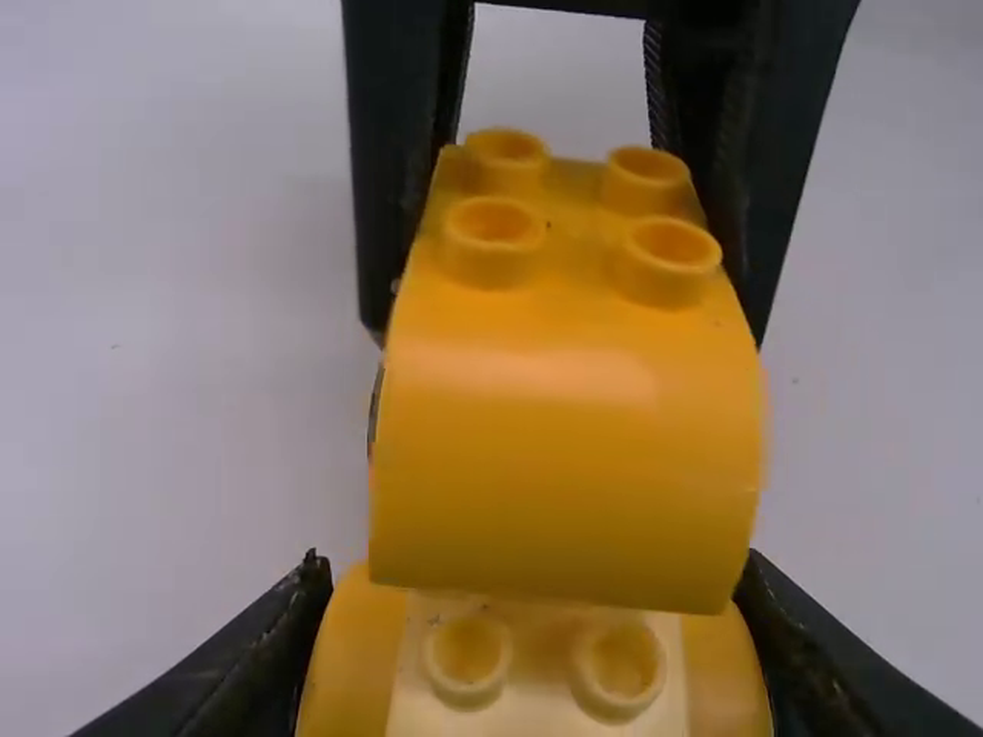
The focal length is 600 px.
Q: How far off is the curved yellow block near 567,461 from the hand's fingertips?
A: The separation between the fingertips and the curved yellow block near 567,461 measures 51 mm.
